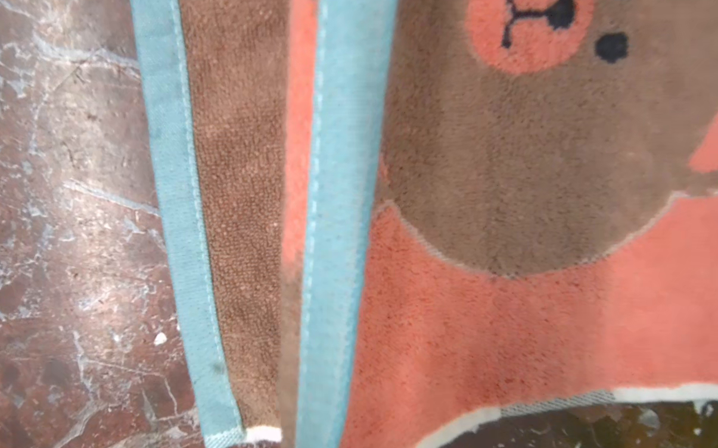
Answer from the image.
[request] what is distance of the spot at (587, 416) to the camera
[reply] 7.0 inches
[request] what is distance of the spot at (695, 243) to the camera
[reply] 6.7 inches
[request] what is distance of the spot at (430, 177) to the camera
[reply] 5.6 inches
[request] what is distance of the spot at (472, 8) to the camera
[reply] 5.5 inches
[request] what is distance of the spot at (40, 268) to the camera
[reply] 4.7 inches
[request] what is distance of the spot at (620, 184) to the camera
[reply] 6.3 inches
